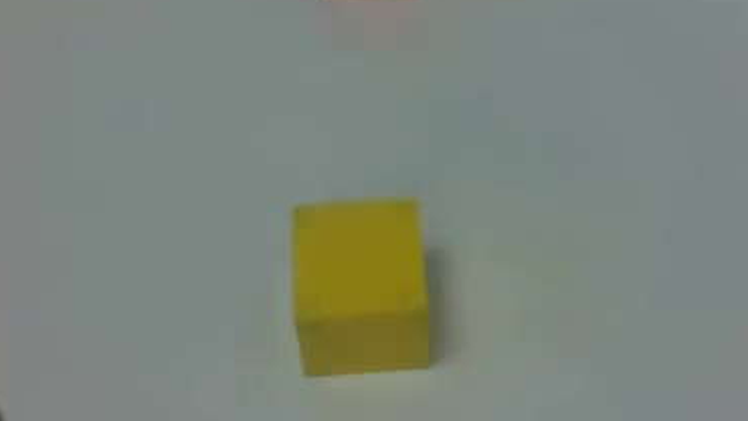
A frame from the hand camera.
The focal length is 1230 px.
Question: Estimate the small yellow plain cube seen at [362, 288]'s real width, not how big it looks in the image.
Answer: 4.0 centimetres

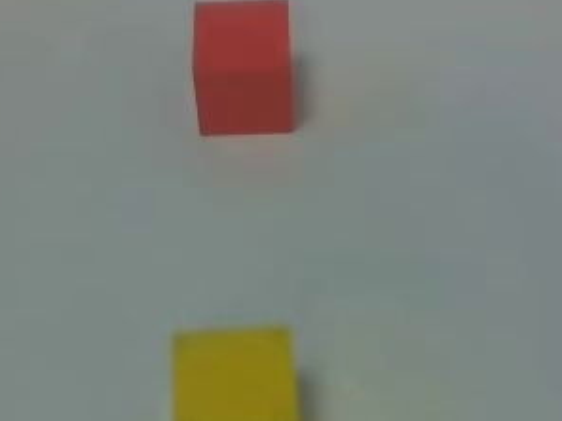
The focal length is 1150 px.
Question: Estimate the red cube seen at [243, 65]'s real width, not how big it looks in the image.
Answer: 3.9 centimetres

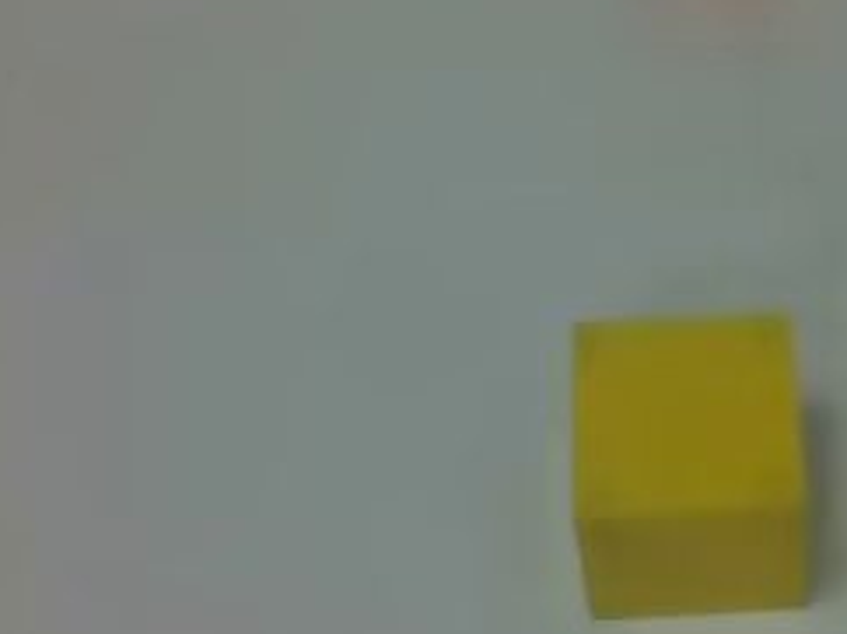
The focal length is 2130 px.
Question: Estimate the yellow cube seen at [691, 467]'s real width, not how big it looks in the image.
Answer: 4.0 centimetres

